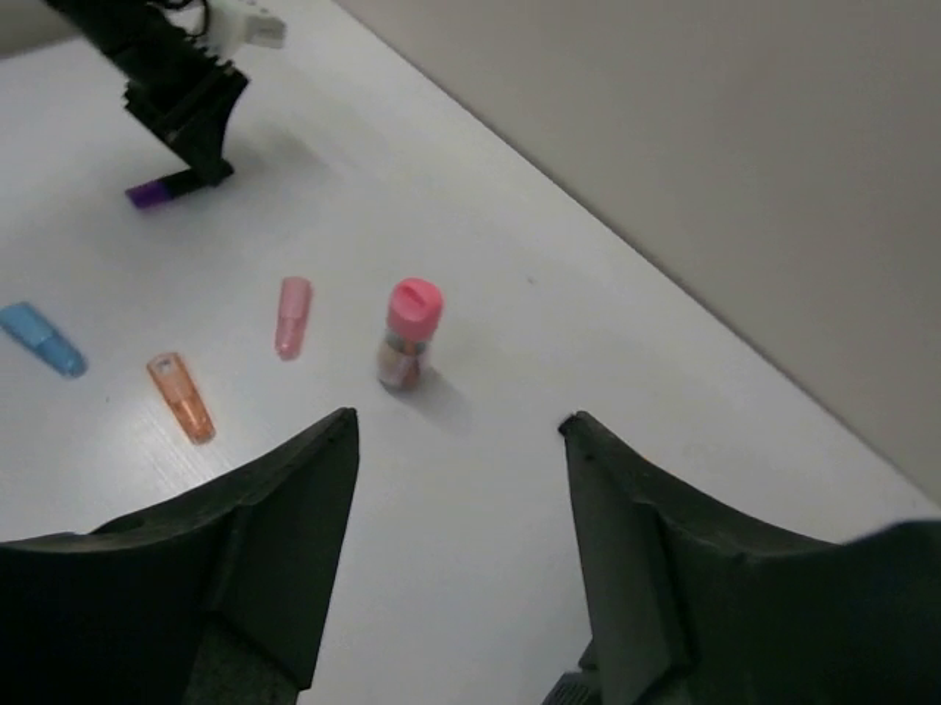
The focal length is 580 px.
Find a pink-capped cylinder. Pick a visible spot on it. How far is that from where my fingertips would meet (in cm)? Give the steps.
Where the fingertips would meet: at (460, 422), depth ≈ 14.9 cm
Pink-capped cylinder: at (416, 301), depth ≈ 44.4 cm
Ahead = object depth - fingertip depth = 44.4 - 14.9 = 29.5 cm
Right of the fingertips ≈ -4.5 cm
Down from the fingertips ≈ -5.5 cm
Distance = √(ahead² + right² + down²) = √(29.5² + (-4.5)² + (-5.5)²) = 30.3 cm
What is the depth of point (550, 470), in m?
0.54
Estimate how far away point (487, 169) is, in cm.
71.6
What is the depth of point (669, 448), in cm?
58.1
